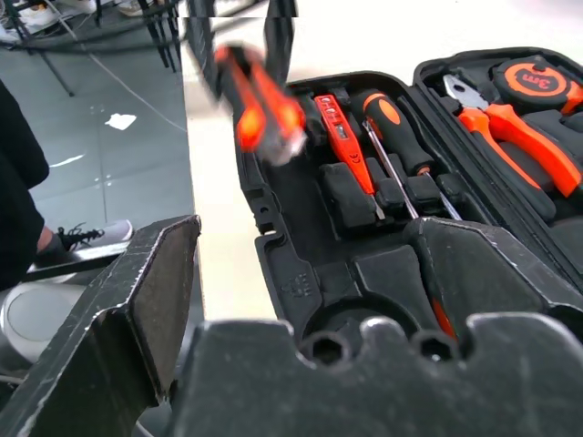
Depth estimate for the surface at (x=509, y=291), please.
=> 6.5 centimeters.
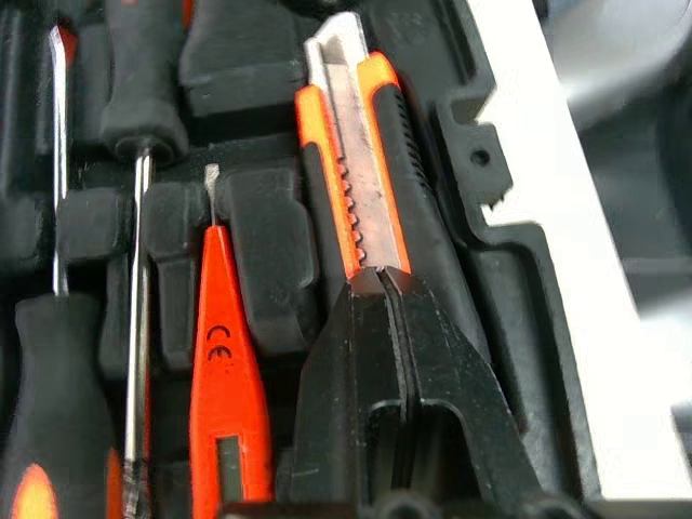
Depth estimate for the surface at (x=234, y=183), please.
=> 11.1 centimeters.
